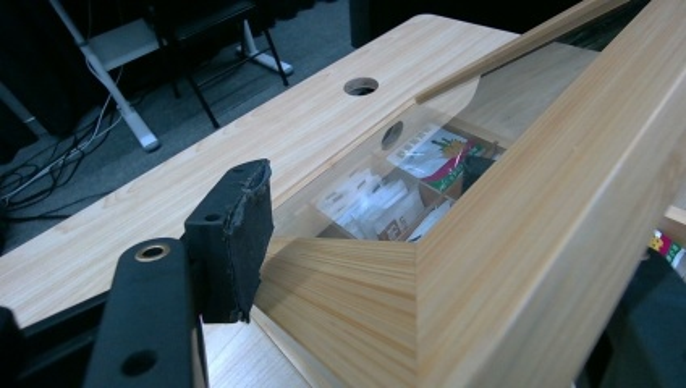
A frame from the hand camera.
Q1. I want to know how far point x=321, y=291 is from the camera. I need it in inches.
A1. 3.5 in

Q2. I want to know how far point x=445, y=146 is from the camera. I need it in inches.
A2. 11.4 in

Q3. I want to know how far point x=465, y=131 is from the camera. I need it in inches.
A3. 11.6 in

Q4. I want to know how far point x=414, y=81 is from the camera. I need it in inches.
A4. 19.3 in

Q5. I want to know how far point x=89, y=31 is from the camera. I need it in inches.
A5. 64.8 in

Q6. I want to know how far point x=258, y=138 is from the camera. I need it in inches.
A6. 17.6 in

